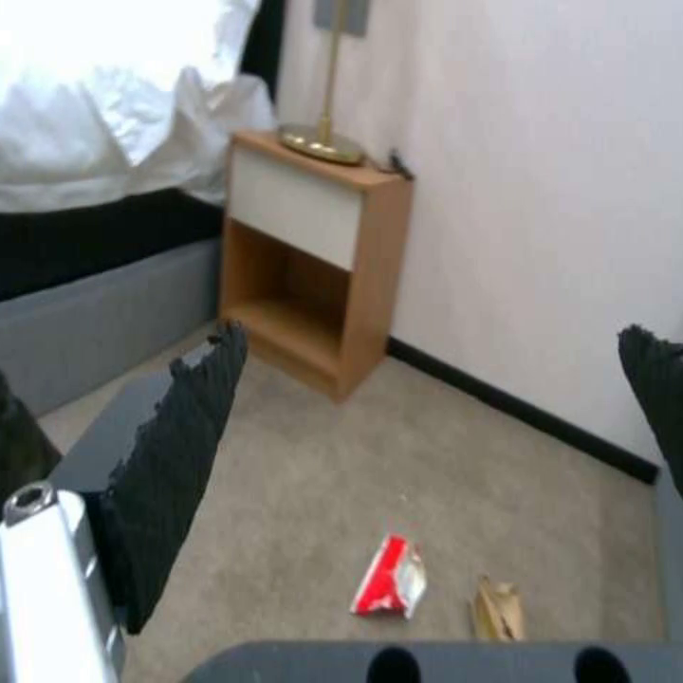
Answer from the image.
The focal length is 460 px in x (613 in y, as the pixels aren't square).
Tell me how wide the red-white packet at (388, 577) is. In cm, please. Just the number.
10

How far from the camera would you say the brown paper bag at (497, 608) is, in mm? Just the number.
773

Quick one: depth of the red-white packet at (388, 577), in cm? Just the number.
81

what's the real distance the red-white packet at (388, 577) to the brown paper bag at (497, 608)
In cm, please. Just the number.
19

